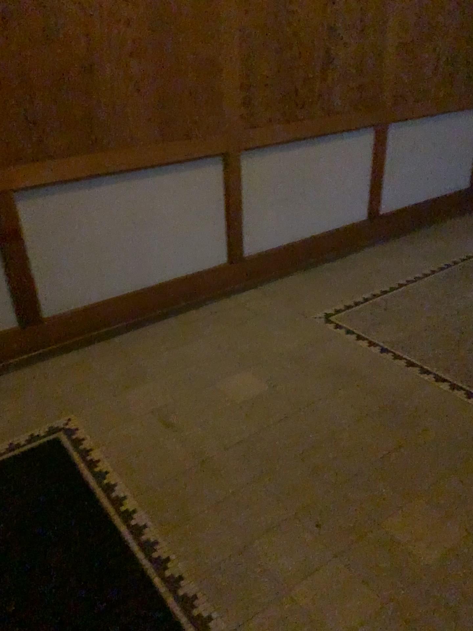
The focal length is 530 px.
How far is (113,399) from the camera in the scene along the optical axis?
241 cm

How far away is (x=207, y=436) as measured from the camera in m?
2.16

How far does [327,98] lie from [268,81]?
484 millimetres

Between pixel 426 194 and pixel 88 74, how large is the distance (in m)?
2.89

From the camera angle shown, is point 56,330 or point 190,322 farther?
point 190,322

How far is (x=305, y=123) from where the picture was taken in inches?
126

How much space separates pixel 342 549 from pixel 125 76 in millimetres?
2181

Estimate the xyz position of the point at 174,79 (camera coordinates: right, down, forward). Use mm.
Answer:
(-299, -1136, 2605)

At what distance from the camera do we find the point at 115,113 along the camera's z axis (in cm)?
249

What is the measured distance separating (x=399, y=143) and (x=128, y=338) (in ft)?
7.90

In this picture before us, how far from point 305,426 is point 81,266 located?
55.1 inches

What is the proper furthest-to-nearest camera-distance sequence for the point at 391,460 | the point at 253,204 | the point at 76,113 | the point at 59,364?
the point at 253,204 → the point at 59,364 → the point at 76,113 → the point at 391,460

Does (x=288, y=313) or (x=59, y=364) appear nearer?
(x=59, y=364)

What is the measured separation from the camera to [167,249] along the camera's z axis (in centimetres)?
299

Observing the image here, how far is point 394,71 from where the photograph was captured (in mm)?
3473

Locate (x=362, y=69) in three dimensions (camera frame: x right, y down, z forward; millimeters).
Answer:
(794, -1500, 3297)

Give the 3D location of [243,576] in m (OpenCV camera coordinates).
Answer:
(0.03, 0.81, 1.60)

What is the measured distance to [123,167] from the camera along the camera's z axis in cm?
263

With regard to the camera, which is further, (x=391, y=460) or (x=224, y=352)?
(x=224, y=352)

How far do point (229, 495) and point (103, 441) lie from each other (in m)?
0.60

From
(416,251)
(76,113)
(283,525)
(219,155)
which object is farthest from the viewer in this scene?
(416,251)

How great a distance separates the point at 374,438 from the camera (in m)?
2.12

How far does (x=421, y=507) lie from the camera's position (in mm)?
1806
